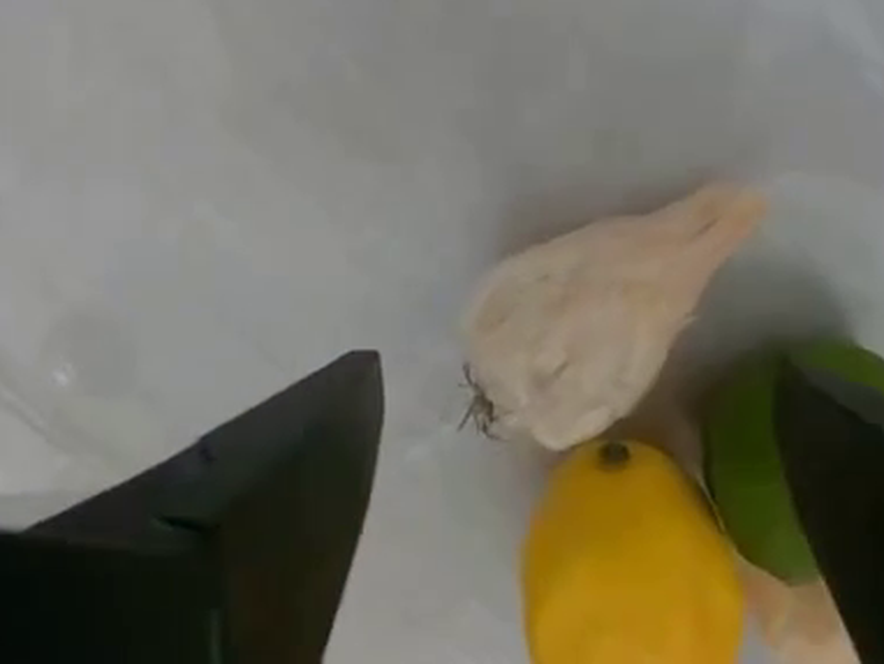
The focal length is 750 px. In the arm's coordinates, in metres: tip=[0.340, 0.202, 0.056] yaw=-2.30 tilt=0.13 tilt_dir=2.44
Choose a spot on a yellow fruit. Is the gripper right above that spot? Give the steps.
Yellow fruit: at (632, 591)
Spot straight below the gripper: (569, 240)
Offset right in the picture ≈ 0.012 m
Offset up in the picture ≈ -0.057 m
Picture right, in the arm's axes = (cos(yaw), sin(yaw)) = (cos(-2.30), sin(-2.30)) = (-0.666, -0.746)
Picture up, in the arm's axes = (-sin(yaw), cos(yaw)) = (0.746, -0.666)
Move = offset right × picture right + offset up × picture up = 0.012 × (-0.666, -0.746) + (-0.057) × (0.746, -0.666) = (-0.051, 0.029) m
New position = tip + move = (0.340, 0.202) + (-0.051, 0.029) = (0.289, 0.231) m
Length of the move = √((-0.051)² + 0.029²) = 0.059 m
Lined up (within 0.02 m)? 0.059 ≥ 0.02, so no
